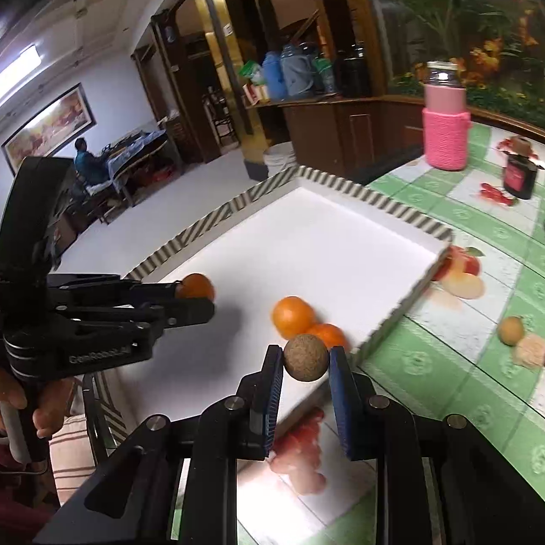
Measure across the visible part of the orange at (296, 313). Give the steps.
Actual size ≈ 2.9 cm
Endpoints: (275, 326), (309, 306)
Apparent size = sqrt((309 - 275)^2 + (326 - 306)^2) = 39 px
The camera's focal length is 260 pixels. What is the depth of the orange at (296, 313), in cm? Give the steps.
Distance = focal length * actual size / apparent size = 260 * 2.9 / 39 = 19.3 cm
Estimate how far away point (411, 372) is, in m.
0.172
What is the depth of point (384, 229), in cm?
26.9
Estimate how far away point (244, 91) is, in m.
1.481
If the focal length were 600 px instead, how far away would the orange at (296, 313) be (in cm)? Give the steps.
Distance = focal length * actual size / apparent size = 600 * 2.9 / 39 = 44.6 cm
